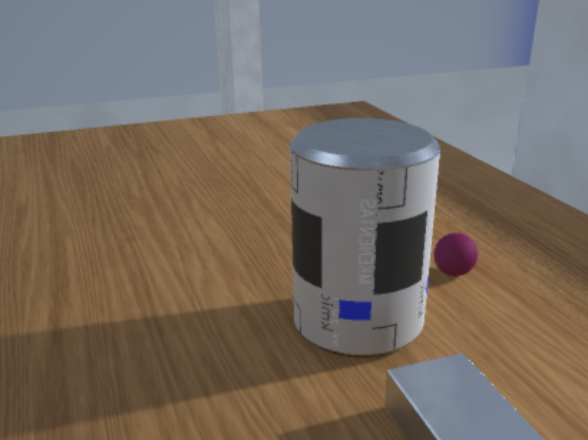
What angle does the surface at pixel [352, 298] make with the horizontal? roughly 90 degrees
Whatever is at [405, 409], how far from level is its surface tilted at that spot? roughly 89 degrees
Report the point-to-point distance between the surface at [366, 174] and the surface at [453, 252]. roughly 13.4 cm
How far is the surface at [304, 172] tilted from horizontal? roughly 90 degrees
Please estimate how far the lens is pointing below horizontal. roughly 24 degrees
